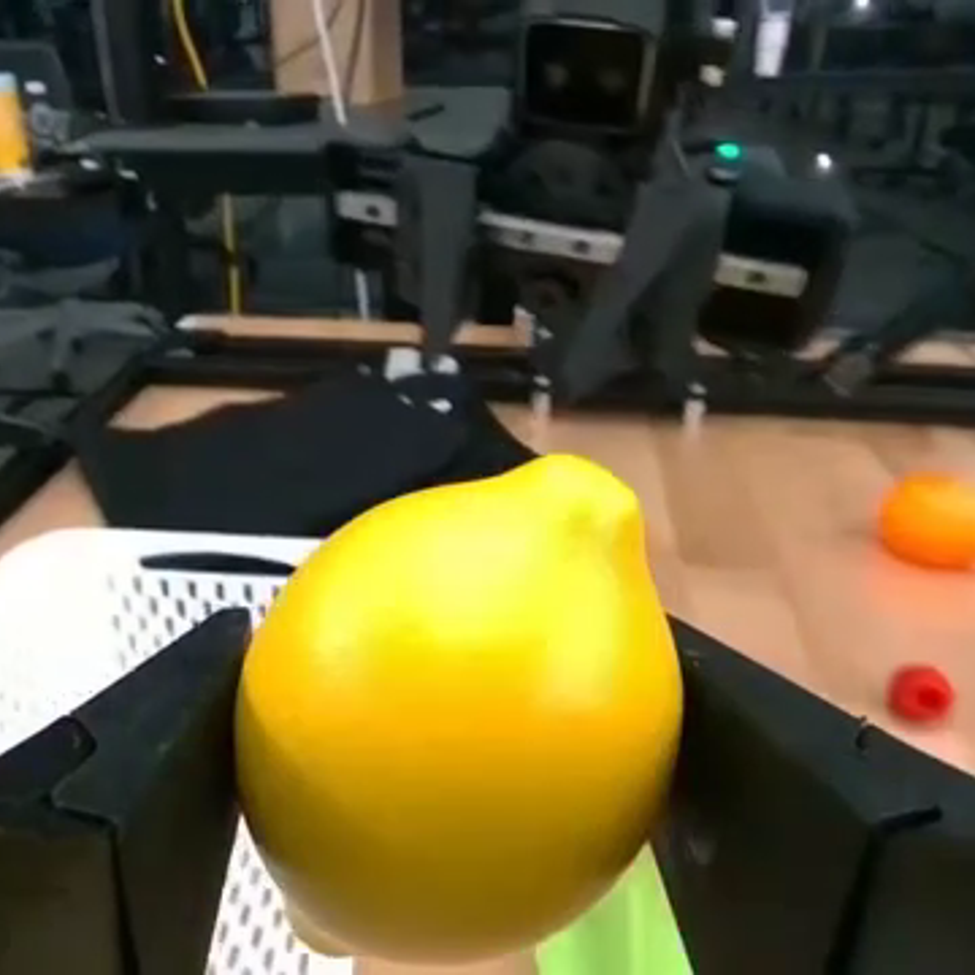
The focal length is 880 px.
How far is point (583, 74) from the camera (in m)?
0.295
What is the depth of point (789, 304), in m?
0.305
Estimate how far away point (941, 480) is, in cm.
45.7
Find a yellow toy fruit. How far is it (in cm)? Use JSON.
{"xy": [464, 689], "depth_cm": 7.4}
